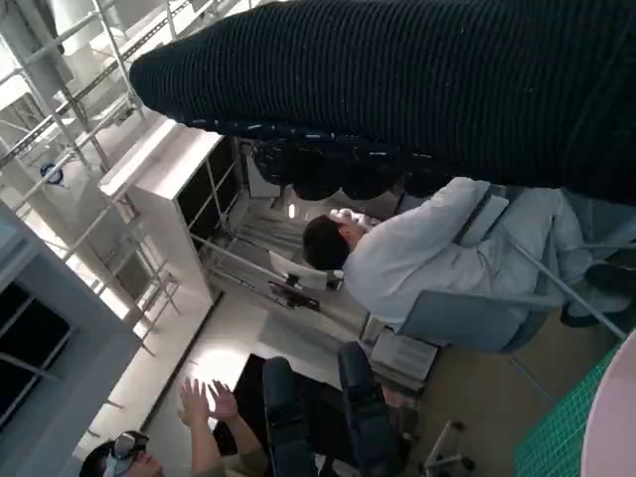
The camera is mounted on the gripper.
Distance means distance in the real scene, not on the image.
* **direct distance pixel (478, 29)–pixel (398, 324):** 108.8 centimeters
* **pixel (169, 90) distance from lens:** 7.7 centimeters
* **pixel (348, 238) depth value:** 109.5 centimeters
* **farther one between pixel (398, 324) and pixel (357, 105):** pixel (398, 324)
* **lens-to-pixel (478, 29) distance:** 5.5 centimeters
* **distance camera to pixel (388, 138):** 6.3 centimeters
